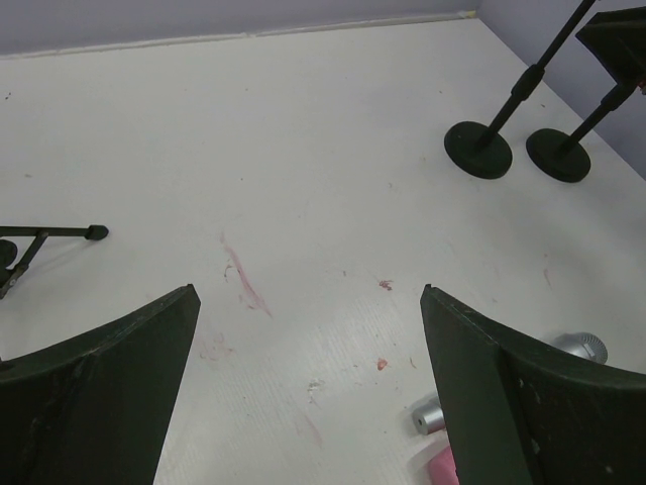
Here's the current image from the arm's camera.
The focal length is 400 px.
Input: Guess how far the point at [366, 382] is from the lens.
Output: 39.2 cm
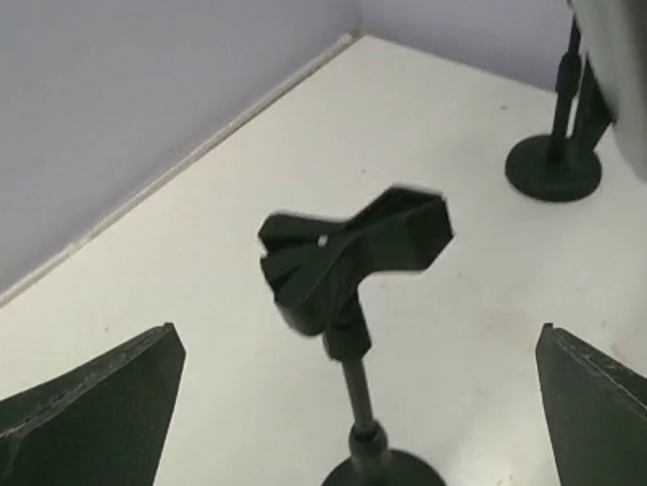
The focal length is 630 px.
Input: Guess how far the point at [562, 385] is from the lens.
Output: 12.4 cm
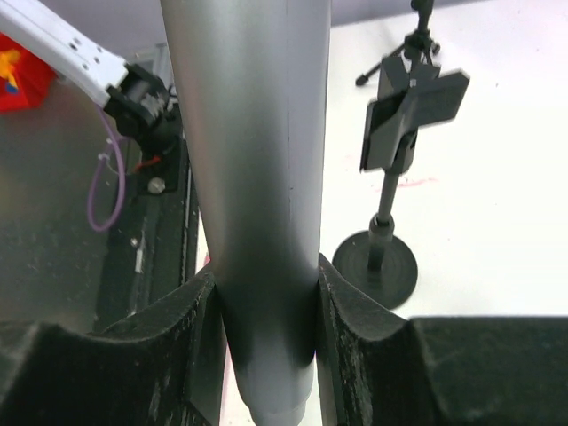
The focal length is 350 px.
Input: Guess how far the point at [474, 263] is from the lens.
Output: 44.3 cm
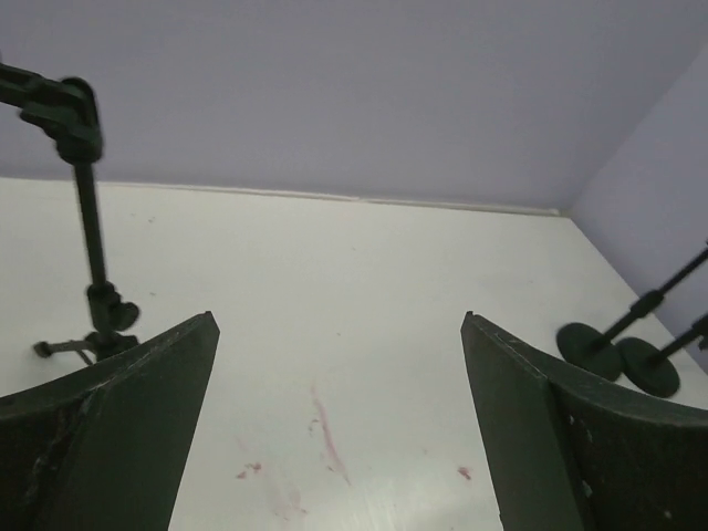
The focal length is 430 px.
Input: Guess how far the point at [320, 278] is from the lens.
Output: 61.2 cm
